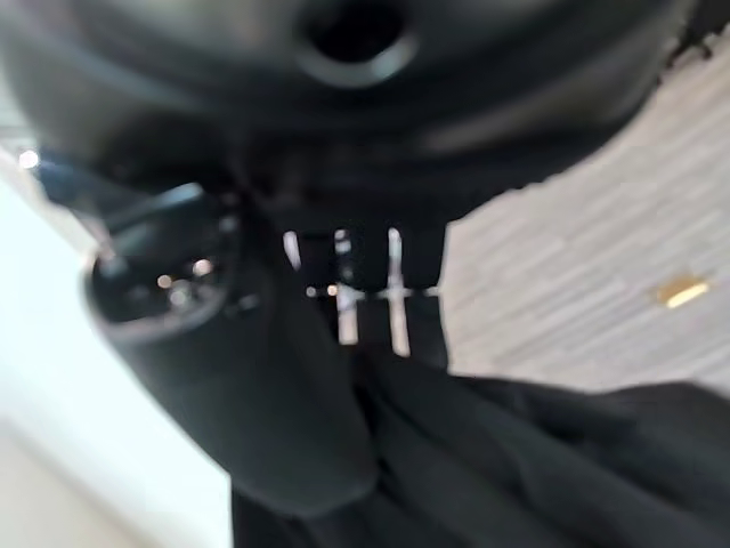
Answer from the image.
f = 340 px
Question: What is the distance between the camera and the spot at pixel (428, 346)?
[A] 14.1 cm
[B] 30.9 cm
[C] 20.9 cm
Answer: [A] 14.1 cm

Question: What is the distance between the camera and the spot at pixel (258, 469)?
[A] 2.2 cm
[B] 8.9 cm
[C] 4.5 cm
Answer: [B] 8.9 cm

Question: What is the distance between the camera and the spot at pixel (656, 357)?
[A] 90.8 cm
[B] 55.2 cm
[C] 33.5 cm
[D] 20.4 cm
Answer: [A] 90.8 cm

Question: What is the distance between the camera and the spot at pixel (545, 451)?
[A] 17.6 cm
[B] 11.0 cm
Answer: [B] 11.0 cm

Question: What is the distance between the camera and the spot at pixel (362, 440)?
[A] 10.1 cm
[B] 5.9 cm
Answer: [A] 10.1 cm

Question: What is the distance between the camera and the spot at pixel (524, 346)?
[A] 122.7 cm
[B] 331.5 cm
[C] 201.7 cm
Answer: [A] 122.7 cm

